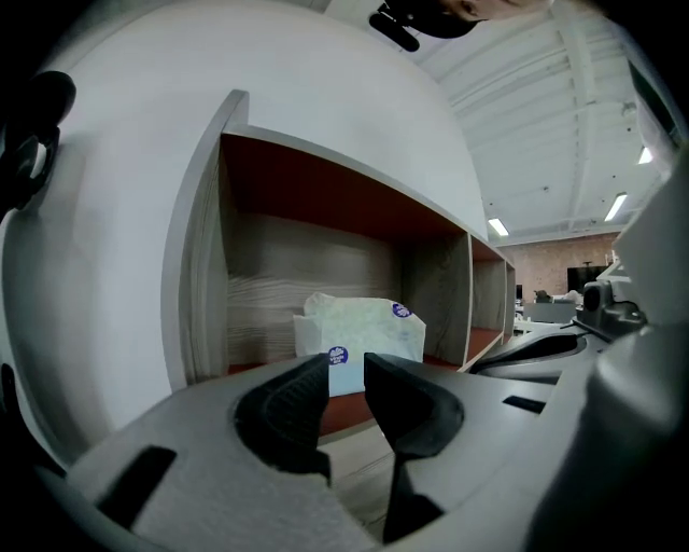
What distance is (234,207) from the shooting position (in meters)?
0.154

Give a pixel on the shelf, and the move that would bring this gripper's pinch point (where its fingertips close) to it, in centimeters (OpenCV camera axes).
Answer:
[202, 270], offset (-10.4, -5.7, -2.1)

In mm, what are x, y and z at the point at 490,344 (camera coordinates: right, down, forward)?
(309, 146, 264)

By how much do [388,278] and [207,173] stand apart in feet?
0.942

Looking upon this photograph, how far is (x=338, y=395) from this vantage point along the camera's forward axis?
0.138 metres

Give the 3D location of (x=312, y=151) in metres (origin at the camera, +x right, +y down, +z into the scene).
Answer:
(-0.022, -0.083, 0.092)

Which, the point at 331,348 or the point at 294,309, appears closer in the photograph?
the point at 331,348

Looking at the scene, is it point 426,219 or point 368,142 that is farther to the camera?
point 368,142

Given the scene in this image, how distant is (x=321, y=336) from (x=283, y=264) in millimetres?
111

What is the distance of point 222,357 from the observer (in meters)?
0.141

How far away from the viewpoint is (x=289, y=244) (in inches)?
8.30

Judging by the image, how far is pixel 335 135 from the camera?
0.248 meters

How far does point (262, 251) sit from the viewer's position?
0.193m

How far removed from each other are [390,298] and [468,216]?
518mm

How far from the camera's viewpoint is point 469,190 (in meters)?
0.559

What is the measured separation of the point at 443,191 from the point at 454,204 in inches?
3.01

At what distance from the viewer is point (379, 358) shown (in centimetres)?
9.4

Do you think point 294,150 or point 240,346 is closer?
point 294,150
